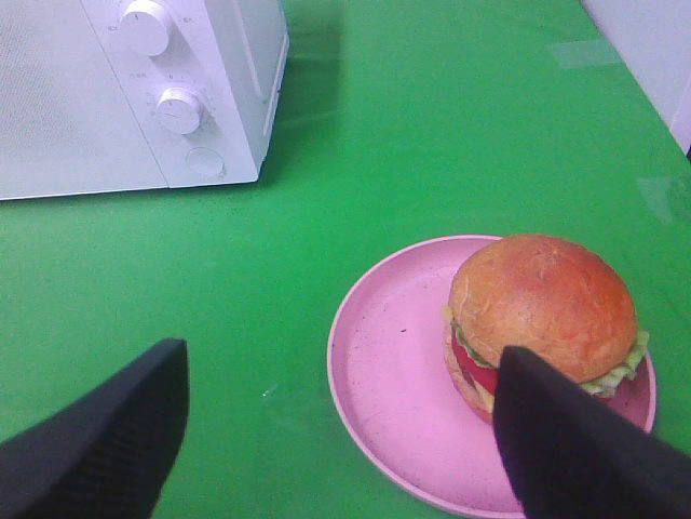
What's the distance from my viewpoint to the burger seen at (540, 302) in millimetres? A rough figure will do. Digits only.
298

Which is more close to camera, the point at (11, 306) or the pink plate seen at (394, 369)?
pink plate seen at (394, 369)

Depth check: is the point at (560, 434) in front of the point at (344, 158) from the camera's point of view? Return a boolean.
True

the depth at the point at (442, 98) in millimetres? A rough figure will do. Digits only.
620

